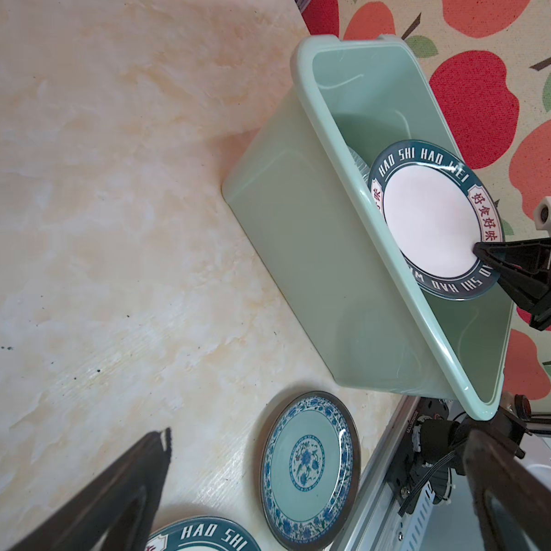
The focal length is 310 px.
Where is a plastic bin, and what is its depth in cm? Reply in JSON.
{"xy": [396, 339], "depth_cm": 30.6}
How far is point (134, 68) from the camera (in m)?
0.34
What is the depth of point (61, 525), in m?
0.06
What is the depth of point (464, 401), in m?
0.28
